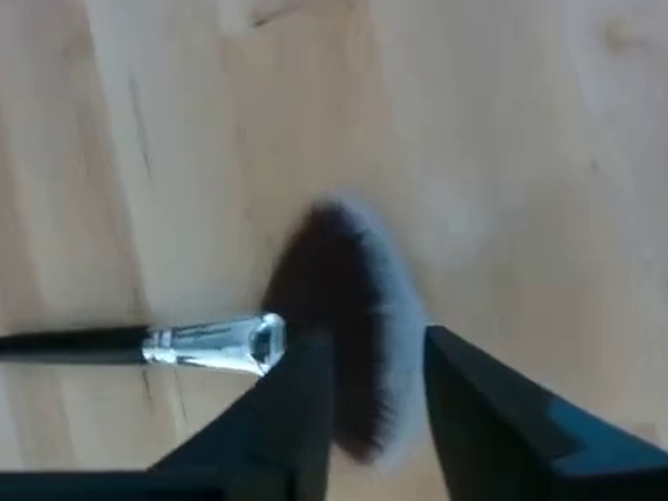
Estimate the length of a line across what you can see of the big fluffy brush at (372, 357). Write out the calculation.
Real size ~ 6.5 cm
Opposite edges: (301, 224), (414, 435)
Apparent size = sqrt((414 - 301)**2 + (435 - 224)**2) = 239 px
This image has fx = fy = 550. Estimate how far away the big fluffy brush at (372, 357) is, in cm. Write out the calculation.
Distance = focal length * real size / apparent size = 550 * 6.5 / 239 = 15.0 cm
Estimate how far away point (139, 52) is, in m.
0.170
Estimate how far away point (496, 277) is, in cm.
13.7
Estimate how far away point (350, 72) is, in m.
0.146
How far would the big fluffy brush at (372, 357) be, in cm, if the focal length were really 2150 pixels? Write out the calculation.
Distance = focal length * real size / apparent size = 2150 * 6.5 / 239 = 58.5 cm
